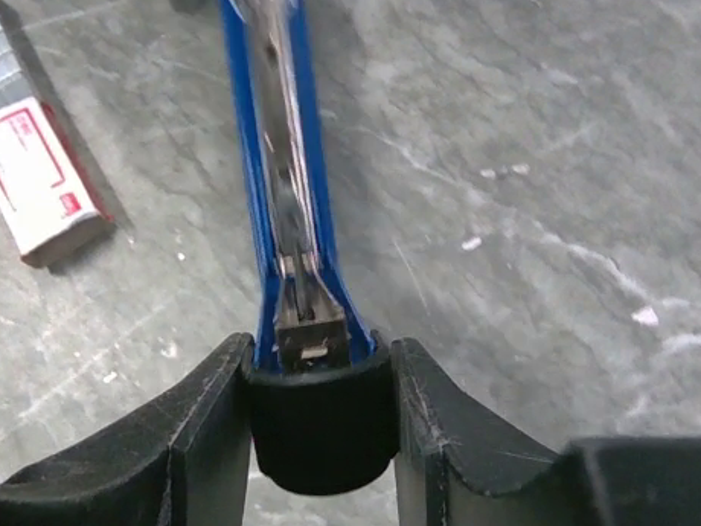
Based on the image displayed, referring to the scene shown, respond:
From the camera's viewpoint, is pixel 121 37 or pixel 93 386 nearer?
pixel 93 386

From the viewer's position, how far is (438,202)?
28.2 centimetres

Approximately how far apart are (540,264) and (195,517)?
0.688 feet

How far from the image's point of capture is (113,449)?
8.4cm

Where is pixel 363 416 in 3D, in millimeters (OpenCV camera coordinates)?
(3, 30, 128)

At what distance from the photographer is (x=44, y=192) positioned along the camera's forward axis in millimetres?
281

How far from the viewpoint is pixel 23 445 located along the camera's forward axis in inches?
10.89

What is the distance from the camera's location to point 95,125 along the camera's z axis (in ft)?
1.006

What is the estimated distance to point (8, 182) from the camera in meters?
0.284

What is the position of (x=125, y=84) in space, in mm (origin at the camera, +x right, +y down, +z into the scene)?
(-105, -83, 310)

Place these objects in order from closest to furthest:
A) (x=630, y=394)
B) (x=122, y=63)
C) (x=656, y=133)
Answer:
1. (x=630, y=394)
2. (x=656, y=133)
3. (x=122, y=63)

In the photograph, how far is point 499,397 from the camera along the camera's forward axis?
26.2 centimetres

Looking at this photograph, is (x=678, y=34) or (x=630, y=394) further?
(x=678, y=34)

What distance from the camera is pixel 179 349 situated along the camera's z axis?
27.9 centimetres

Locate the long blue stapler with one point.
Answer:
[281, 156]

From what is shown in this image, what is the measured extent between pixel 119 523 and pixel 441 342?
216 mm

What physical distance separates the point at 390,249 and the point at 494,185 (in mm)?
52

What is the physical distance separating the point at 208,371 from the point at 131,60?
0.778 ft
